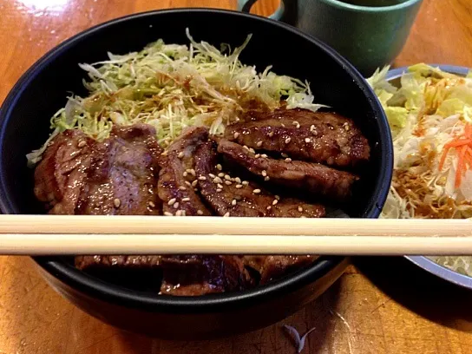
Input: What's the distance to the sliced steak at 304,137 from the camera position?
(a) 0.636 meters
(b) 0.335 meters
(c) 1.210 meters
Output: (b) 0.335 meters
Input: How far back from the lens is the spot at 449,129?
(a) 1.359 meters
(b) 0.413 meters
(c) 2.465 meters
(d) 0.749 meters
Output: (b) 0.413 meters
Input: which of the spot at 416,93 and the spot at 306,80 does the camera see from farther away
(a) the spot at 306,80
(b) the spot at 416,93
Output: (b) the spot at 416,93
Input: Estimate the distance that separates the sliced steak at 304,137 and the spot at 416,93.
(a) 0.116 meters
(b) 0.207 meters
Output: (a) 0.116 meters
